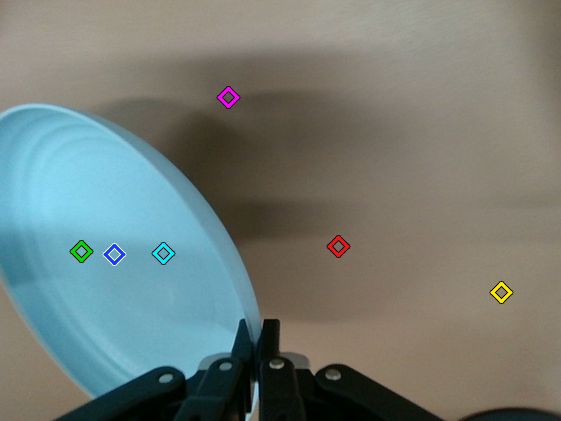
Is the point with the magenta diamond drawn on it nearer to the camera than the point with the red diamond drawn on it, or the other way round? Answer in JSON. {"answer": "point with the magenta diamond drawn on it"}
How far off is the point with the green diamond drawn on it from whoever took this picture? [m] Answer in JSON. {"answer_m": 0.197}
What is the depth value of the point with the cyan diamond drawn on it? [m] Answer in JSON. {"answer_m": 0.181}
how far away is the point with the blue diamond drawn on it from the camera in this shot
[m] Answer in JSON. {"answer_m": 0.192}
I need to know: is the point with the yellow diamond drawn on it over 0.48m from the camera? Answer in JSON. {"answer": false}
